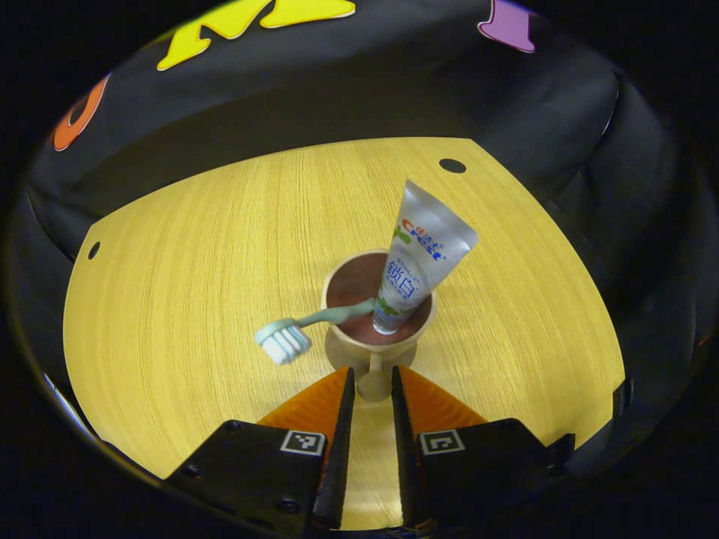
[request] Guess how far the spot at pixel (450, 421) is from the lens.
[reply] It's roughly 71 mm from the lens.
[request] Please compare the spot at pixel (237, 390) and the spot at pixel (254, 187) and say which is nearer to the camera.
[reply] That's the spot at pixel (237, 390).
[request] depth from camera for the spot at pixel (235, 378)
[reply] Its depth is about 213 mm.
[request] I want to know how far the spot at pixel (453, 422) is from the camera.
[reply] Around 69 mm.
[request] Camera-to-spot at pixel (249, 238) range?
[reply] That's 310 mm.
